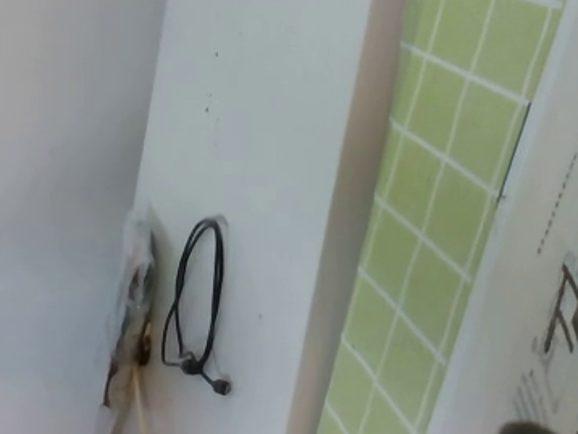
[request] So which is further, the spot at pixel [422, 381] or the spot at pixel [94, 179]? Tell me briefly.
[reply] The spot at pixel [94, 179], I'd say.
[request] How far is the spot at pixel [268, 342] away from the spot at pixel [94, 179] in metres? Round it. Tell me briefly.
[reply] Roughly 0.53 metres.
[request] distance from camera to the spot at pixel [364, 255] in metres? Round it. Answer in a sentence.
[reply] I'd say 0.53 metres.
